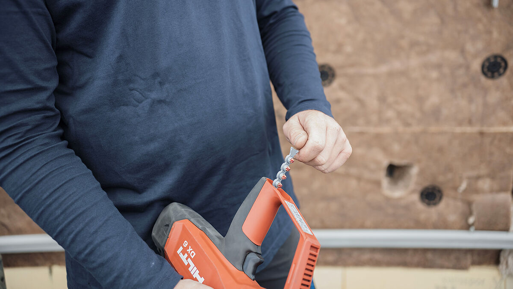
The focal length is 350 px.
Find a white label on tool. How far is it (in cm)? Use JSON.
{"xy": [298, 218], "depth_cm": 50.3}
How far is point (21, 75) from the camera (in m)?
0.39
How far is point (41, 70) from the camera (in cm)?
40.4
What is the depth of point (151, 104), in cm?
49.0
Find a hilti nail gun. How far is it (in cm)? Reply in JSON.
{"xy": [239, 240], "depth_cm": 50.5}
